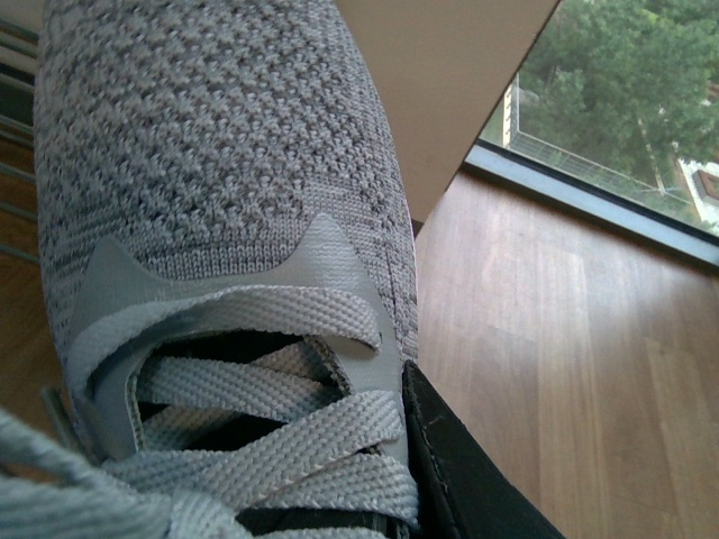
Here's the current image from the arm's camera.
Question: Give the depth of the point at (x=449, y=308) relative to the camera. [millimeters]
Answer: Around 763 mm.

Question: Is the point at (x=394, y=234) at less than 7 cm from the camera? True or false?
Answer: False.

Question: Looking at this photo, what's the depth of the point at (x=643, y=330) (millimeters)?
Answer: Around 879 mm.

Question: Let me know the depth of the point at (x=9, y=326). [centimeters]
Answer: Around 56.2 cm.

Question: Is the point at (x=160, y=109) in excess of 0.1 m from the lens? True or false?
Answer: False.

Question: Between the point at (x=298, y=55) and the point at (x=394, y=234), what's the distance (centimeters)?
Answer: Around 4.3 cm.

